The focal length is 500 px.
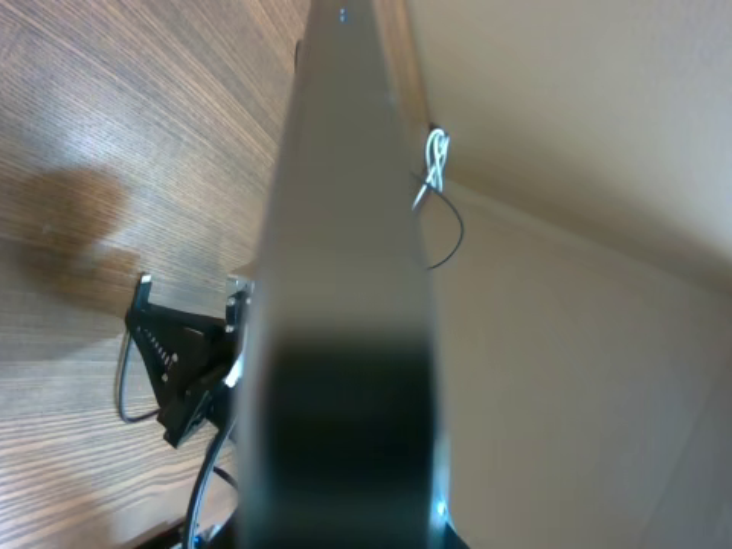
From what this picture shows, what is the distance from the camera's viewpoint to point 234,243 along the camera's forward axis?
1.551ft

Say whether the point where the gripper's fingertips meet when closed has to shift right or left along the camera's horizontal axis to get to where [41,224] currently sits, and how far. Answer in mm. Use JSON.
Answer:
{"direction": "left", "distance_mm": 183}

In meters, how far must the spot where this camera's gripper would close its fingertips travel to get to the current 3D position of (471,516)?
1.009

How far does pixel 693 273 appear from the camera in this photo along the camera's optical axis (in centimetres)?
93.0

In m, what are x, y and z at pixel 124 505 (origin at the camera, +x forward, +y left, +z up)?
(0.511, 0.259, -0.248)

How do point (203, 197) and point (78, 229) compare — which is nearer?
point (78, 229)

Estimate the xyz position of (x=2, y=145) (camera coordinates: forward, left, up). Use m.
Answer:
(0.237, 0.184, 0.065)

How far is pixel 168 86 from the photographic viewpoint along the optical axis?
1.038 ft

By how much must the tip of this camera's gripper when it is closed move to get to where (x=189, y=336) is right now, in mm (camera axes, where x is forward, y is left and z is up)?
(250, 119, -10)

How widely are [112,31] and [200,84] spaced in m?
0.081

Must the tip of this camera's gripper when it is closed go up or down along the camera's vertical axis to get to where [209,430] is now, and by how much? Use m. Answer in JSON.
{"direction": "down", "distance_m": 0.167}

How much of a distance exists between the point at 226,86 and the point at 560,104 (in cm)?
44.9

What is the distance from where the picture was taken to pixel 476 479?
98.4 centimetres

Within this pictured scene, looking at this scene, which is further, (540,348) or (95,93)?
(540,348)

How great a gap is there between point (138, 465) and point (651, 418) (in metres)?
0.888

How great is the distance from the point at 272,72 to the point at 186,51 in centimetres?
10.2

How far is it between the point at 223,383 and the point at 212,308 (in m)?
0.177

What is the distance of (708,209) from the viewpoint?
708 mm

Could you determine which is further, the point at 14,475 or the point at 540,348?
the point at 540,348

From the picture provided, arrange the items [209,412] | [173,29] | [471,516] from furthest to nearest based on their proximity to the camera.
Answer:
[471,516]
[209,412]
[173,29]

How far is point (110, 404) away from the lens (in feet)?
1.353

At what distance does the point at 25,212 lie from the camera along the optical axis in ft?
0.867

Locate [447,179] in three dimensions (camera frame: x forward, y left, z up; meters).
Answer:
(1.066, -0.172, 0.203)

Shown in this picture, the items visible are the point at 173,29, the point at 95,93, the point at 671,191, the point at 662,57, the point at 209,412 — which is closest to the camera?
the point at 95,93

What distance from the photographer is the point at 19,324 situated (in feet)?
0.959

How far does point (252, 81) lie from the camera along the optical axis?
1.283ft

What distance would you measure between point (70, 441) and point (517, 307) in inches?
32.73
